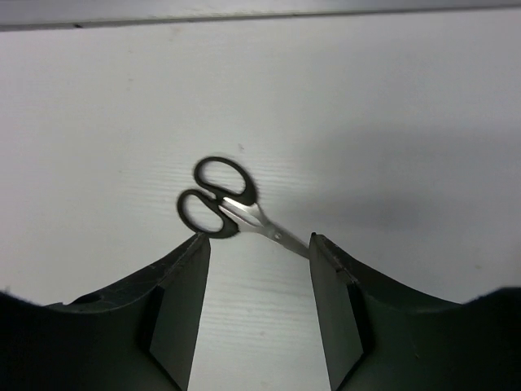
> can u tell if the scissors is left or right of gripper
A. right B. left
B.
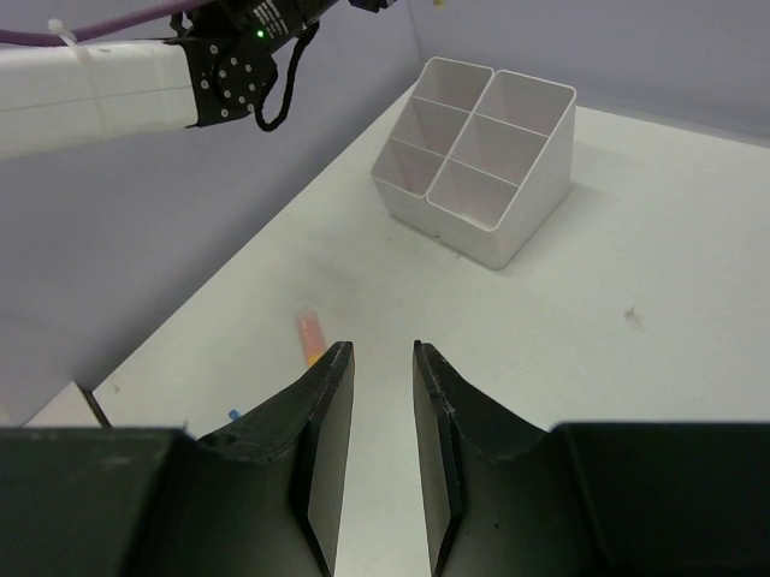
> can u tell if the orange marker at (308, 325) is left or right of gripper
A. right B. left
B.
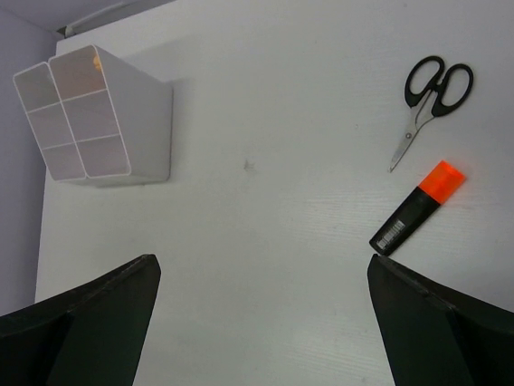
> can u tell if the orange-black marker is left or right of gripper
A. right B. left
A.
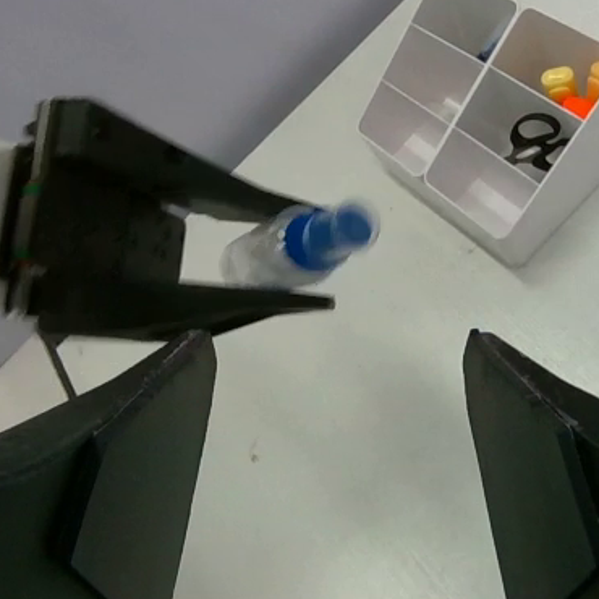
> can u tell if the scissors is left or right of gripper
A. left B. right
B.
